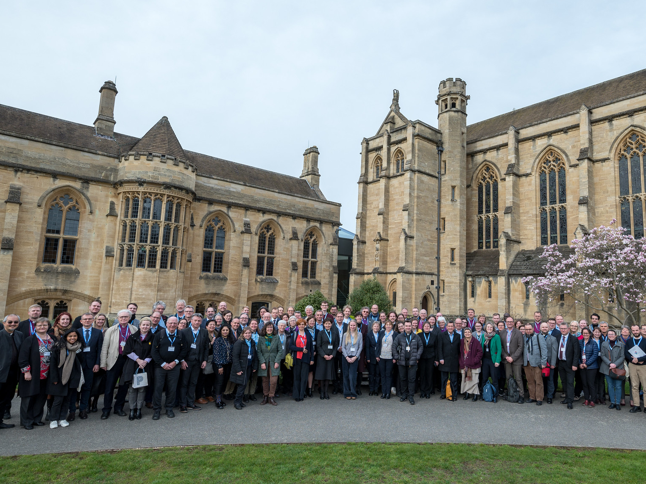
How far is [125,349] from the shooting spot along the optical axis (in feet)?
24.3

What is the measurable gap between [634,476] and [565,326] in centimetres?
416

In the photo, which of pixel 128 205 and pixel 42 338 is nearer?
pixel 42 338

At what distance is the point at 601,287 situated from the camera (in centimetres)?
1803

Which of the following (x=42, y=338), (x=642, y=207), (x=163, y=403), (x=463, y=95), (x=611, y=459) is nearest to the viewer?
(x=611, y=459)

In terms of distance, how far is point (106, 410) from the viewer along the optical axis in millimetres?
7318

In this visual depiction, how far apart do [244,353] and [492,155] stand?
2372cm

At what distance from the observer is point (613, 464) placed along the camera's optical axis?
200 inches

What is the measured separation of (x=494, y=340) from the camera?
887 centimetres

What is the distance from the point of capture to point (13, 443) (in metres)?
6.04

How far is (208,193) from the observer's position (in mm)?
24635

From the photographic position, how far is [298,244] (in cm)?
2743

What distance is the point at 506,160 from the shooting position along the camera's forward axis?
25661 millimetres

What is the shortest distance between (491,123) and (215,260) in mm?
23157

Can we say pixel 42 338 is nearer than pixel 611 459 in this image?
No

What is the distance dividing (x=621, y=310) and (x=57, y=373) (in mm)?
21897

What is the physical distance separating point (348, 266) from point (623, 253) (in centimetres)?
2029

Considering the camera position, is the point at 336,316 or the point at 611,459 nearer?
the point at 611,459

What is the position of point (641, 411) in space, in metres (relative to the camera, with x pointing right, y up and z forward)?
(6.76, -3.60, 7.80)

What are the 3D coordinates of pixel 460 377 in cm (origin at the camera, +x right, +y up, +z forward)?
(340, -336, 944)

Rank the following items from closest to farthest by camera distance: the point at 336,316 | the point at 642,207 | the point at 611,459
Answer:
the point at 611,459 < the point at 336,316 < the point at 642,207

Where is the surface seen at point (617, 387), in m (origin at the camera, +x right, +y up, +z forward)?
(6.36, -3.14, 8.00)

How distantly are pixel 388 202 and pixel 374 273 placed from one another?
16.7 feet
